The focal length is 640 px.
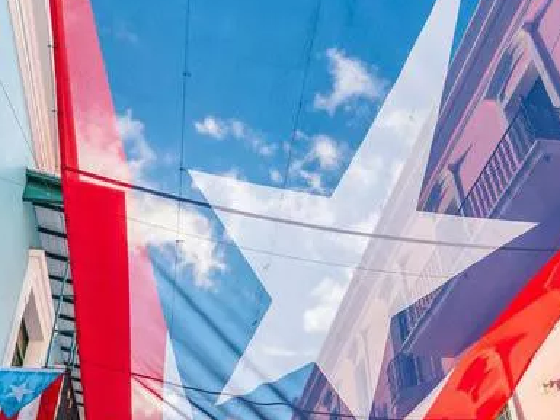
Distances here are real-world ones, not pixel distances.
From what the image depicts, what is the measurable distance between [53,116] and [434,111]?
613 cm

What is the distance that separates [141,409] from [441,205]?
229 centimetres

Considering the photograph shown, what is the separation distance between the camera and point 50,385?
5.00 metres

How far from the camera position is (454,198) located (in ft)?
10.8

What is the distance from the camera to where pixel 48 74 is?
783cm

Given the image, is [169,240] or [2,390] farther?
[2,390]

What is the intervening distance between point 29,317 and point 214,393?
490 centimetres

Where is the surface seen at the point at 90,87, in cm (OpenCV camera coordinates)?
(-79, -50, 277)

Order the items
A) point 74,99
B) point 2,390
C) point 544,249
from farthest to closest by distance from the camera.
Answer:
point 2,390, point 544,249, point 74,99

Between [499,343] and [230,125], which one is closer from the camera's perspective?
[230,125]

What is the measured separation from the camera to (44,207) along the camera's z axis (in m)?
7.39

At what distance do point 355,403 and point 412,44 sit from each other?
225cm

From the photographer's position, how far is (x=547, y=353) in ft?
27.3

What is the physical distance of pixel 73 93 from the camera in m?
2.76

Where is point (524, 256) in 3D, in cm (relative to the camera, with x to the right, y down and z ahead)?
(140, 27, 361)

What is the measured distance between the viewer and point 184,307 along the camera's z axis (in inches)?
136

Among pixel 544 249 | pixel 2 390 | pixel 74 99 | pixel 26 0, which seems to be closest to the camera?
pixel 74 99

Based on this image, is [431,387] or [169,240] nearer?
[169,240]

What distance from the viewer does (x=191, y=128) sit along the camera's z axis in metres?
2.91

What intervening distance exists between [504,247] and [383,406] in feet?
4.41

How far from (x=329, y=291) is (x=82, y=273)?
129cm

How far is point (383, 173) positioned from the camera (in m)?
3.09

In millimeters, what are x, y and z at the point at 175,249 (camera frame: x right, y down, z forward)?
(-521, 203, 3232)
